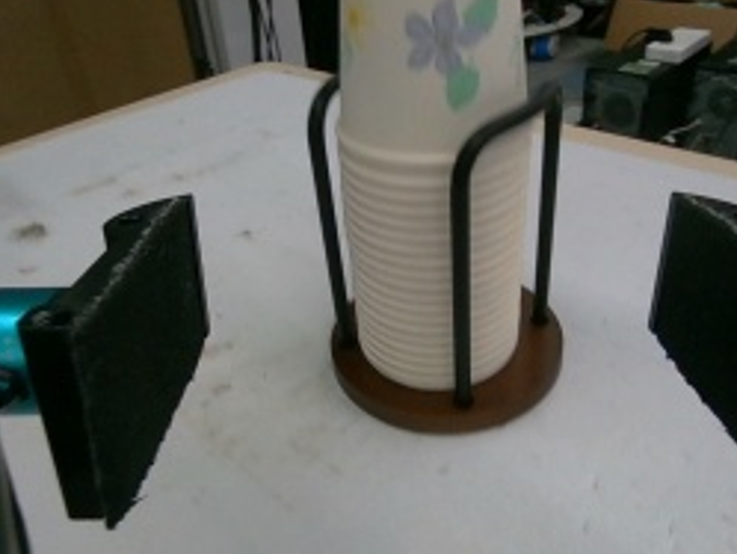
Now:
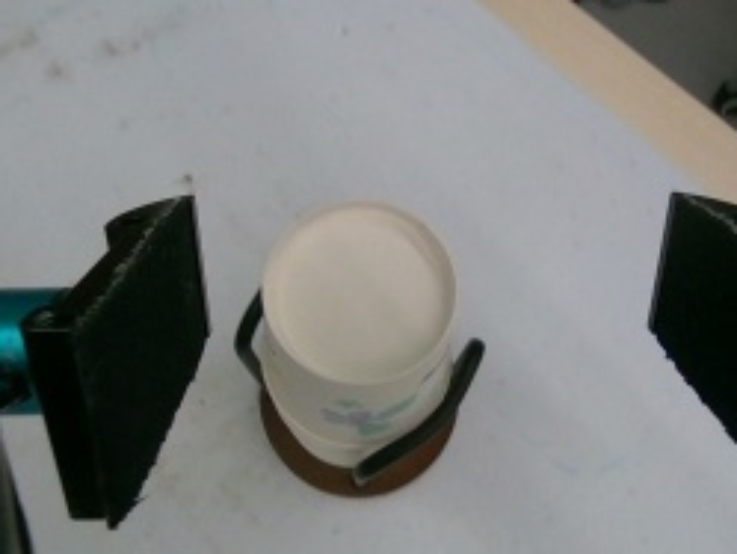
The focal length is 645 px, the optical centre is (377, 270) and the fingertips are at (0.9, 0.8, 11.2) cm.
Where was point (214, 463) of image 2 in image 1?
[280, 424]
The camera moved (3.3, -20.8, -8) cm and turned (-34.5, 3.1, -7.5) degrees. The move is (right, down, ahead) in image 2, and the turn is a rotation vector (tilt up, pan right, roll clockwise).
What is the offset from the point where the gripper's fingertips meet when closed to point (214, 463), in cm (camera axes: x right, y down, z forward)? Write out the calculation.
Match in image 1: (280, 424)
Lens distortion: small
With the camera's turn undone = (280, 424) rotated by (34.5, -3.1, 7.5) degrees = (244, 4)
Shift in y = 4 − 463 = -459 px
Pixels from centre = 4 − 270 = -266 px
Depth = (focal length × move down − pixels from centre × move ahead) ÷ shift = (645 × (-20.8) − (-266) × (-8)) ÷ (-459) = (-13416 − 2128) ÷ (-459) = -15544 ÷ (-459) = 33.9 cm
Right of the camera = (x − centre x) × depth ÷ focal length = (214 − 377) × 33.9 ÷ 645 = -8.6 cm
Down from the camera = (y − centre y) × depth ÷ focal length = (463 − 270) × 33.9 ÷ 645 = 10.1 cm
Offset = (right, down, depth) − fingertips = (-8.6, 10.1, 33.9) − (0.9, 0.8, 11.2) = (-9.5, 9.3, 22.7) cm
Between the fingers? no
